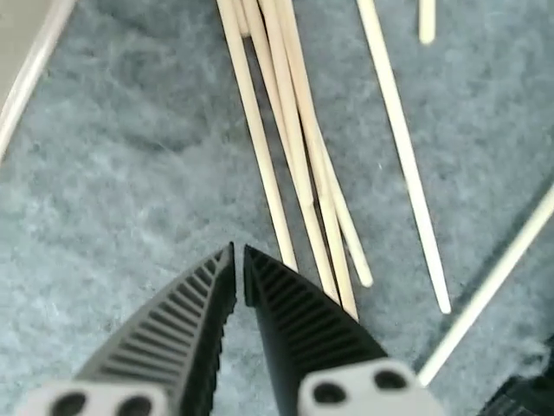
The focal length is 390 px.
<question>How far off is pixel (x=72, y=77) from whoever took this picture? Round it.</question>
<answer>6in or so.</answer>
<question>Can you tell if pixel (x=470, y=35) is more than 3in away from the camera?</question>
<answer>Yes</answer>
<question>Measured from the camera, is pixel (x=120, y=373) farther than pixel (x=547, y=114)?</question>
<answer>No</answer>
<question>How far is pixel (x=28, y=250) from me, looking through this camera? Round it.</question>
<answer>The camera is 7in from pixel (x=28, y=250).</answer>
<question>Is pixel (x=197, y=222) less than 10in out from the lens?</question>
<answer>Yes</answer>
<question>Estimate the distance from the camera to pixel (x=109, y=118). Round it.</question>
<answer>6in or so.</answer>
